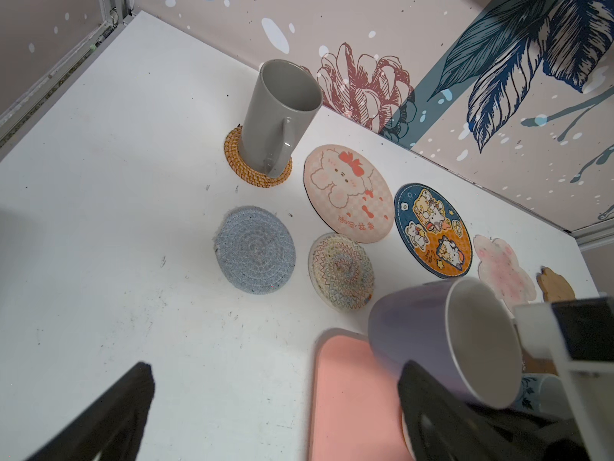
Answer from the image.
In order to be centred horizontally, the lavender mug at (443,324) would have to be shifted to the left.
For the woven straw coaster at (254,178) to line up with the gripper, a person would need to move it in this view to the right.
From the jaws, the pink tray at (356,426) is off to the right as seen in the photo.
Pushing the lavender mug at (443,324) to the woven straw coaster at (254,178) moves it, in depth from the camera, farther
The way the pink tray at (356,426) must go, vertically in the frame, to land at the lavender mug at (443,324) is up.
